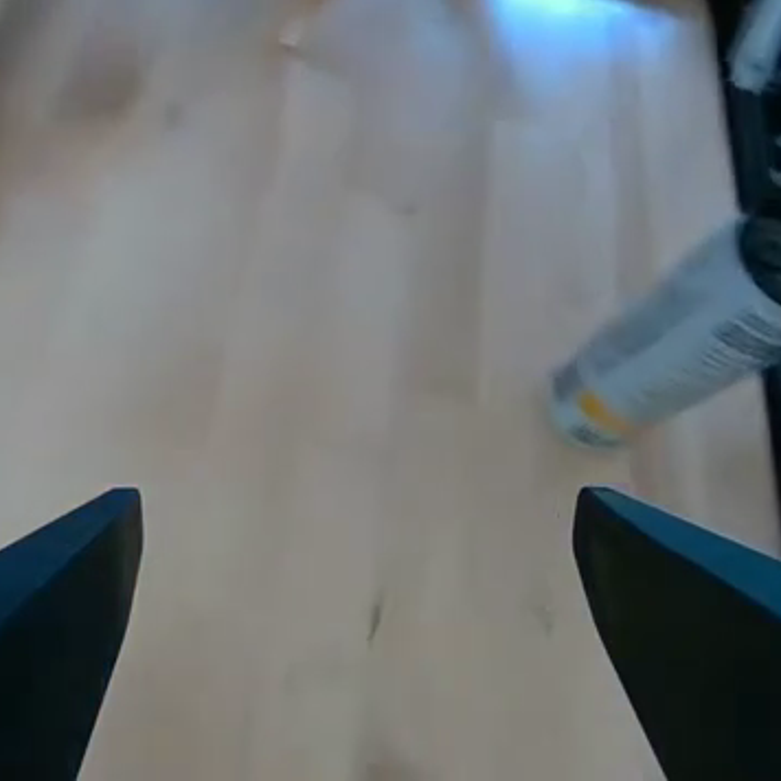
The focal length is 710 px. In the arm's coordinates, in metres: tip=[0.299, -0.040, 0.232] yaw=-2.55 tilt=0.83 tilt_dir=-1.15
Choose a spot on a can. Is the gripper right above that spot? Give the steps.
Can: at (764, 286)
Spot straight below the gripper: (215, 669)
Offset right in the image ≈ 0.184 m
Offset up in the image ≈ 0.120 m
Image right, in the arm's axes = (cos(yaw), sin(yaw)) = (cos(-2.55), sin(-2.55)) = (-0.830, -0.558)
Image up, in the arm's axes = (-sin(yaw), cos(yaw)) = (0.558, -0.830)
Move = offset right × image right + offset up × image up = 0.184 × (-0.830, -0.558) + 0.120 × (0.558, -0.830) = (-0.086, -0.202) m
Goal = tip + move = (0.299, -0.040) + (-0.086, -0.202) = (0.213, -0.242) m
Length of the move = √((-0.086)² + (-0.202)²) = 0.220 m
Lined up (within 0.02 m)? 0.220 ≥ 0.02, so no
